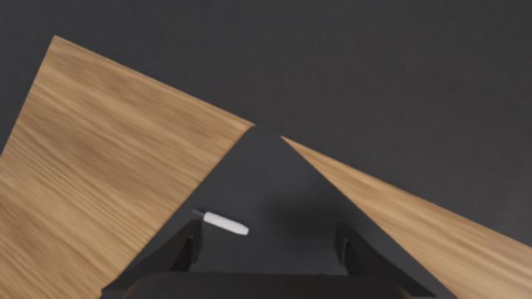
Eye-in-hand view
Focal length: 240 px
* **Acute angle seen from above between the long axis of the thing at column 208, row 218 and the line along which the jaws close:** 15 deg
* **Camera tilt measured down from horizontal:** 73 deg
